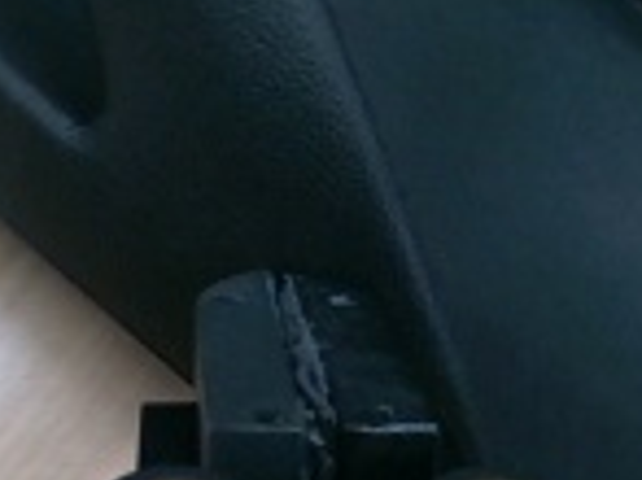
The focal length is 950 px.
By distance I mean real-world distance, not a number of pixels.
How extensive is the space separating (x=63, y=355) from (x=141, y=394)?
0.47 inches

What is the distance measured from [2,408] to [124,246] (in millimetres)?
31

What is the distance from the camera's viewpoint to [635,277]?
168 mm

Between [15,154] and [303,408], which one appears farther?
[15,154]

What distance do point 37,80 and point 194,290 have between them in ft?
0.091

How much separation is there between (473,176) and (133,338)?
6.4 centimetres

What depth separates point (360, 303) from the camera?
0.095 m

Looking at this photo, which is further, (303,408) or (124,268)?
(124,268)

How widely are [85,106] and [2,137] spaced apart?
0.011 meters

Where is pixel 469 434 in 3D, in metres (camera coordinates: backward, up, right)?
(-0.095, -0.019, 0.014)

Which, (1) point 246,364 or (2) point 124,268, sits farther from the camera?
(2) point 124,268

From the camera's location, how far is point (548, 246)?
0.529 ft

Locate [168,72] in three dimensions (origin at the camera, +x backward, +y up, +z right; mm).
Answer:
(-93, 16, -15)

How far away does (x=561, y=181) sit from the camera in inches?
6.72

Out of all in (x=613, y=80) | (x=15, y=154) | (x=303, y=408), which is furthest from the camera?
(x=613, y=80)

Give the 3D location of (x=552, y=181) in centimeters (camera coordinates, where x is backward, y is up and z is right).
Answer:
(-17.0, 1.0, 3.8)

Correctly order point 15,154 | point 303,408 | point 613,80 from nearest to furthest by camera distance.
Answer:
point 303,408
point 15,154
point 613,80

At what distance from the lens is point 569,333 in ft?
0.504

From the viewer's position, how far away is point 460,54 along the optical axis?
17.3 centimetres

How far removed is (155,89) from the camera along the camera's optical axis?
0.094 metres

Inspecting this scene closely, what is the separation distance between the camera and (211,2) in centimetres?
9.0

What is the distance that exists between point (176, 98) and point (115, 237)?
20mm

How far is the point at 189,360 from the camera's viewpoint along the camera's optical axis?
0.387ft
